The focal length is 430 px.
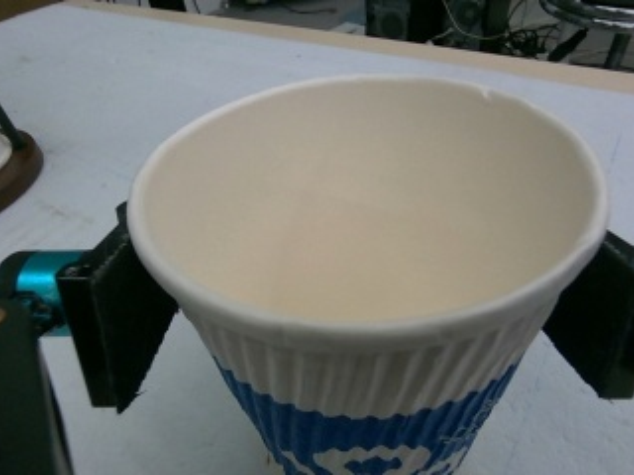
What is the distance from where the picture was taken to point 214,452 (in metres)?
0.132

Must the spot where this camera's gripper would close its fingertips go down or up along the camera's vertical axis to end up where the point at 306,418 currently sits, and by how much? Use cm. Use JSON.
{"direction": "down", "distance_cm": 2.3}

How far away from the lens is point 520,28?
71.22 inches

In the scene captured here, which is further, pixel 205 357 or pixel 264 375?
pixel 205 357

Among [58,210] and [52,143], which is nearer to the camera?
[58,210]

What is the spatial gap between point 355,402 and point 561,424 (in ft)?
0.320

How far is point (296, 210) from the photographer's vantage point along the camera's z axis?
0.322 feet

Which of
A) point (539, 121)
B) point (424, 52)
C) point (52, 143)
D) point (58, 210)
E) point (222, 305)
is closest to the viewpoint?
point (222, 305)

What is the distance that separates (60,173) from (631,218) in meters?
0.301

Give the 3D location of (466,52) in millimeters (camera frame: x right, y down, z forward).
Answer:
(119, -147, 342)

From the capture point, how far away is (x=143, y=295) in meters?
0.082

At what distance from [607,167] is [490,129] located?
0.161 metres

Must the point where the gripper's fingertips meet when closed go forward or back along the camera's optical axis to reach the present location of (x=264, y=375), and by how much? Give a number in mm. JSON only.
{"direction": "back", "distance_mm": 47}

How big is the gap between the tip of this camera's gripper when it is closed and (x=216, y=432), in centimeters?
7.2

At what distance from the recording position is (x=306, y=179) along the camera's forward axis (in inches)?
3.88

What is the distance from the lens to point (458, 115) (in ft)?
0.300

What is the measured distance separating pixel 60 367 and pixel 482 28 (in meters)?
1.656

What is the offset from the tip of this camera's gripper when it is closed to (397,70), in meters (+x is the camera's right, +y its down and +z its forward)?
(0.050, -0.127, 0.197)

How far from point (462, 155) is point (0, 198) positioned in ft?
0.818

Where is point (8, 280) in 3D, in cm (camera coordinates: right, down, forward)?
(-5.5, 0.8, 7.6)

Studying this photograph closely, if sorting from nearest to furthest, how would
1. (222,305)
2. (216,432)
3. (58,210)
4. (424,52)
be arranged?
1. (222,305)
2. (216,432)
3. (58,210)
4. (424,52)

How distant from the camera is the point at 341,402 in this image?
0.065 m

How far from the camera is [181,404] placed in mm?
144

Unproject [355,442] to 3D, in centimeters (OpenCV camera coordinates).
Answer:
(0.7, 3.5, 7.3)

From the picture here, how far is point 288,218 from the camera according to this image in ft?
0.319

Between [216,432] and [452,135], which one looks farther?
[216,432]
